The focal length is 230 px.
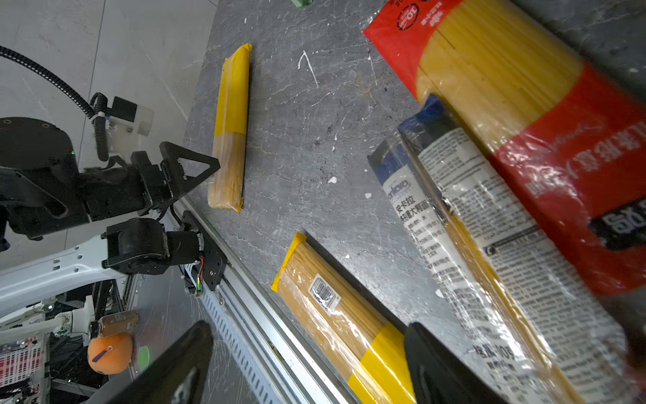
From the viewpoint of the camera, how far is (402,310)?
227mm

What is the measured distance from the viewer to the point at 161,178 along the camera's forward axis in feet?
0.944

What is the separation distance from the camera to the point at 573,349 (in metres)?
0.132

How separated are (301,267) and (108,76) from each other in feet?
2.009

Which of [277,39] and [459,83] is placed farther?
[277,39]

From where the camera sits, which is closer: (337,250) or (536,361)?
(536,361)

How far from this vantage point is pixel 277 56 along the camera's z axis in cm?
37.8

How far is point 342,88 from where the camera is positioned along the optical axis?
29.2cm

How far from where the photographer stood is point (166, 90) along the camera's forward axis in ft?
1.970

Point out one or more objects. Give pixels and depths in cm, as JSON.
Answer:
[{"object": "printed bag", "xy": [490, 262], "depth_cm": 16.1}]

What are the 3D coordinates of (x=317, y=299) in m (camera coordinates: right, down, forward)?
(0.010, 0.105, 0.259)

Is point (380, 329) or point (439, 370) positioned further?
point (380, 329)

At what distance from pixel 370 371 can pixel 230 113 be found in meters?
0.404

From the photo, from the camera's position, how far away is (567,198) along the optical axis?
0.143m

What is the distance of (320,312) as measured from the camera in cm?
25.4

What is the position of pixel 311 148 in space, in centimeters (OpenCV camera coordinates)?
(0.3, -6.9, 31.8)

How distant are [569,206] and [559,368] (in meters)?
0.092

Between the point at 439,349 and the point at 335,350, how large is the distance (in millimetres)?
196
